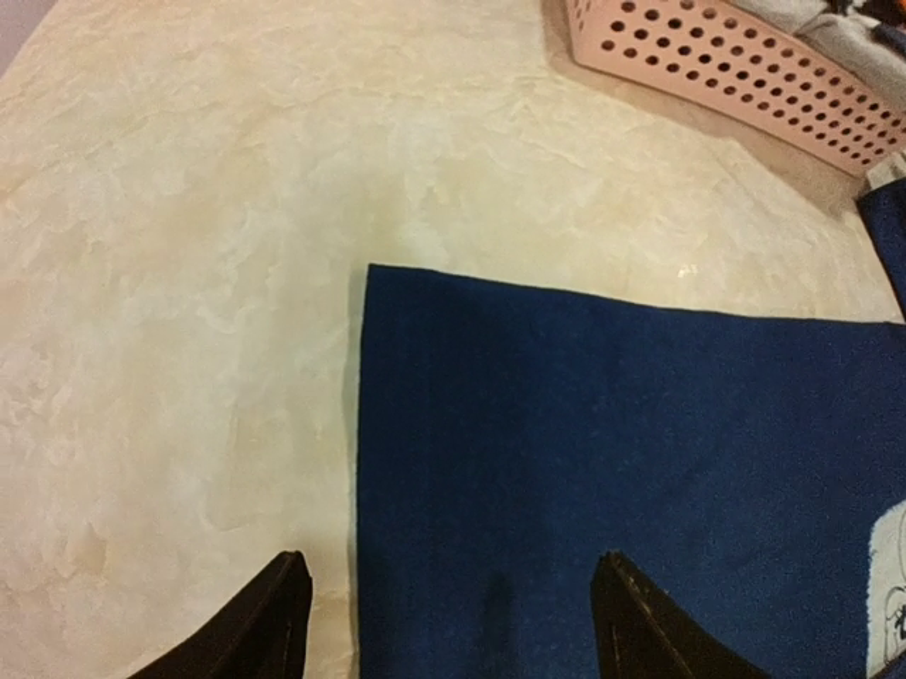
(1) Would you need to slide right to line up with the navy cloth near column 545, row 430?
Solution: yes
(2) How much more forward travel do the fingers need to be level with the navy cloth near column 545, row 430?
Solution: 3.3in
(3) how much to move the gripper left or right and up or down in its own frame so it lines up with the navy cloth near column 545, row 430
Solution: right by 1.4in, then down by 0.8in
